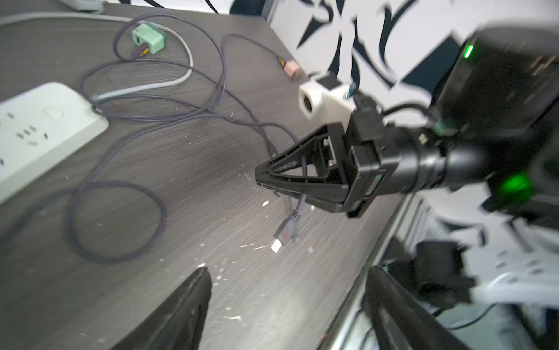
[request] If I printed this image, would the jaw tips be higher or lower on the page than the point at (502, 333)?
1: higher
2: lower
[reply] 1
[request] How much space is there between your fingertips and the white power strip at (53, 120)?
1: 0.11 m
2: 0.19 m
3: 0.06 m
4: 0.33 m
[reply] 4
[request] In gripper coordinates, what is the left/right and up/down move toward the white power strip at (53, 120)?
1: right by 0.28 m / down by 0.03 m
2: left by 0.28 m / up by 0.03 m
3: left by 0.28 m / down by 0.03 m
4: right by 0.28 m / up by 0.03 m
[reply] 2
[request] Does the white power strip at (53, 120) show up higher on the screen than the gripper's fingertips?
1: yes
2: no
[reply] 1
